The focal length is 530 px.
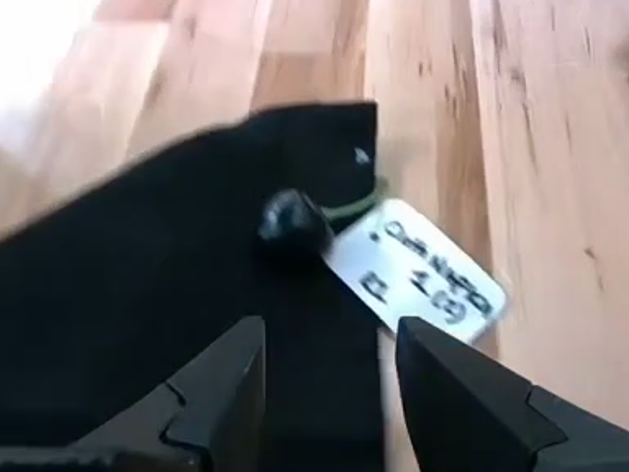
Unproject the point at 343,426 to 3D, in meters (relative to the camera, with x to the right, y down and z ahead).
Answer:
(0.008, 0.051, 0.142)

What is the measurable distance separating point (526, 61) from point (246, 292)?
0.150 metres

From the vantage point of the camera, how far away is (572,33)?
0.227 m

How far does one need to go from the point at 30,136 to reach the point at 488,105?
18.0 cm

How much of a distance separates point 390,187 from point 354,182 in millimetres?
15

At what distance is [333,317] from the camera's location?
0.159 meters

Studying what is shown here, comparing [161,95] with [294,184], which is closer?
[294,184]

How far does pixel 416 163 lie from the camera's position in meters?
0.194

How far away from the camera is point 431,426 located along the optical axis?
8.7cm

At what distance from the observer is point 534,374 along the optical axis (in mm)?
153

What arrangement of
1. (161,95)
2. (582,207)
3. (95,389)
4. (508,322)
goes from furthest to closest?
1. (161,95)
2. (582,207)
3. (508,322)
4. (95,389)

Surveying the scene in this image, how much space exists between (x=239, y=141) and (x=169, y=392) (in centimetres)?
13.0

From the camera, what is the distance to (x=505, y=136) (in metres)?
0.199

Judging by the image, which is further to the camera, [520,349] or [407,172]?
[407,172]

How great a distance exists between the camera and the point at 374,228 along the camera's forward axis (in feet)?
0.573

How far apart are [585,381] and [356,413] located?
0.066m

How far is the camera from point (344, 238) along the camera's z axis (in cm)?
17.2

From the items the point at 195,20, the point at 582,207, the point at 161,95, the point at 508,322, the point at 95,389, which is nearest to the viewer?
the point at 95,389

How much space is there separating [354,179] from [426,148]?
0.035 m

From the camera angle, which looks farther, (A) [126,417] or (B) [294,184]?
(B) [294,184]

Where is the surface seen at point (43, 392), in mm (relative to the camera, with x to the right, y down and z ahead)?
(-73, 42, 137)

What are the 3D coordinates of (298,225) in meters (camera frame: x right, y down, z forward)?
(-0.005, -0.003, 0.160)

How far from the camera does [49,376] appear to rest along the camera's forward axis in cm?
14.0
